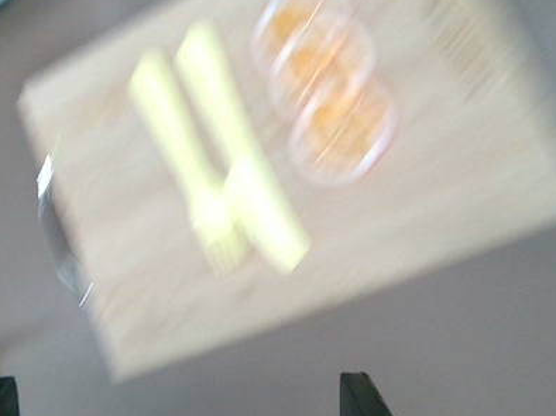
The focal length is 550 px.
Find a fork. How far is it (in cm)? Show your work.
Pixel: (154, 95)
Edge pixels: (140, 59), (236, 267)
Size in pixels = √((236 − 140)² + (267 − 59)²) = 229 px
Physical size ≈ 17.3 cm
Distance from the camera = focal length × physical size / size in pixels = 550 × 17.3 / 229 = 41.6 cm
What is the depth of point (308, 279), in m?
0.373
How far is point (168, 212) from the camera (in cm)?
41.1
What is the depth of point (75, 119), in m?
0.440
